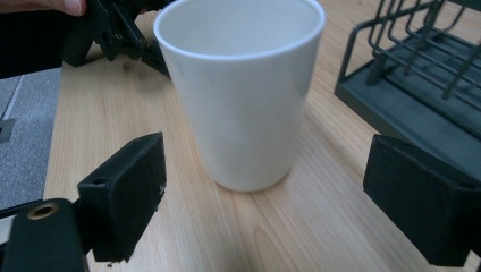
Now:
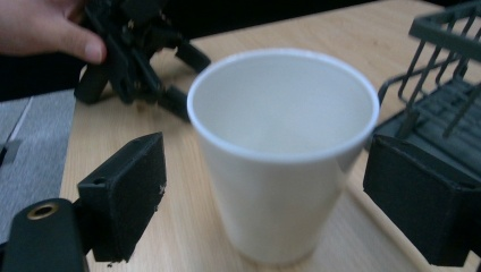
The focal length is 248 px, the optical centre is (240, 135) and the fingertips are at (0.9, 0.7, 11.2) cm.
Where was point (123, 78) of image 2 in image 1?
[104, 30]
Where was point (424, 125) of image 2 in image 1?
[394, 71]
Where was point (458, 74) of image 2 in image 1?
[428, 22]
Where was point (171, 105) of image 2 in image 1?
[155, 61]
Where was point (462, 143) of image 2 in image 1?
[422, 81]
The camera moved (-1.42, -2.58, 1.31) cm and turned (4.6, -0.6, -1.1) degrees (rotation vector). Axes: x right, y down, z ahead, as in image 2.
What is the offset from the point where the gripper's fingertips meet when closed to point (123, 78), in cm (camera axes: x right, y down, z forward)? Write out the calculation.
In image 1: (104, 30)
Lens distortion: small
Corrected for the turn = (104, 30) rotated by (-4.6, 0.6, 1.1) degrees = (113, 51)
Shift in y = 51 - 78 = -27 px
Pixels from centre = 51 - 135 = -84 px
Depth = (focal length * move down - pixels from centre * move ahead) / shift = (248 * (-2.58) - (-84) * 1.31) / (-27) = (-639.84 - (-110.04)) / (-27) = -529.8 / (-27) = 19.6 cm
Right of the camera = (x - centre x) * depth / focal length = (123 - 240) * 19.6 / 248 = -9.2 cm
Down from the camera = (y - centre y) * depth / focal length = (78 - 135) * 19.6 / 248 = -4.5 cm
From the fingertips = (right, down, depth) - fingertips = (-9.2, -4.5, 19.6) - (0.9, 0.7, 11.2) = (-10.1, -5.2, 8.4) cm
Between the fingers? no
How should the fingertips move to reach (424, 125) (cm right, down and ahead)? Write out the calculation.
In image 1: (394, 71)
Lens distortion: small
Corrected for the turn = (394, 71) rotated by (-4.6, 0.6, 1.1) degrees = (396, 94)
Shift in y = 94 - 125 = -31 px
Pixels from centre = 94 - 135 = -41 px
Depth = (focal length * move down - pixels from centre * move ahead) / shift = (248 * (-2.58) - (-41) * 1.31) / (-31) = (-639.84 - (-53.71)) / (-31) = -586.13 / (-31) = 18.9 cm
Right of the camera ~ 14.3 cm
Down from the camera ~ -0.8 cm
From the fingertips = (right, down, depth) - fingertips = (14.3, -0.8, 18.9) - (0.9, 0.7, 11.2) = (13.4, -1.5, 7.7) cm
Between the fingers? no
